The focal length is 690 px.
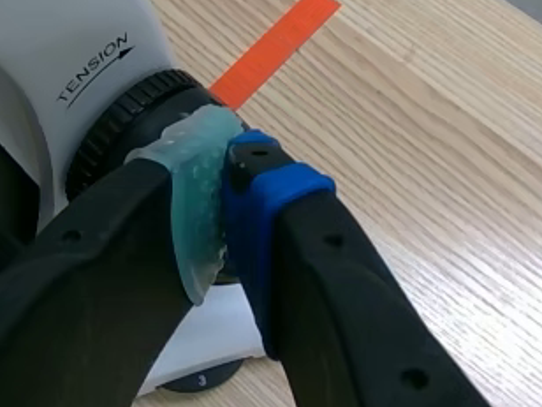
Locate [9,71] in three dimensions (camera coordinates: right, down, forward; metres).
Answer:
(-0.059, -0.030, 0.155)

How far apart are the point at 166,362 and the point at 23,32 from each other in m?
0.16

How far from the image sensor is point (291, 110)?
0.38m

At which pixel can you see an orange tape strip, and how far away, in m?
(275, 41), 0.391 m

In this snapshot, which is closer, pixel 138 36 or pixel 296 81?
pixel 138 36

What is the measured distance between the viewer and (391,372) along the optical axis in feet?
0.23

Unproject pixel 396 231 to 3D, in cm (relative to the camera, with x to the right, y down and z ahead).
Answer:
(6.5, 1.4, 35.5)

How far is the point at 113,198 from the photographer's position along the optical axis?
0.10m

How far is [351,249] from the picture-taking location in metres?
0.09

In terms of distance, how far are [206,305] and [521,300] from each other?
0.16 meters

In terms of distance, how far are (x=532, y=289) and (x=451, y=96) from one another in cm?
11.3

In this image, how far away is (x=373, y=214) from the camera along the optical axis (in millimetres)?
358

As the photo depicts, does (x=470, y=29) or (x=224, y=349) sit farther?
(x=470, y=29)

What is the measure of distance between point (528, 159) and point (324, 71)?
0.12 meters

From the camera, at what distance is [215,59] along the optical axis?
387 mm

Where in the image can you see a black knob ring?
(134, 117)

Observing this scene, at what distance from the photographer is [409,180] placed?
364 mm

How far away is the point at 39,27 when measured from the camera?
154mm
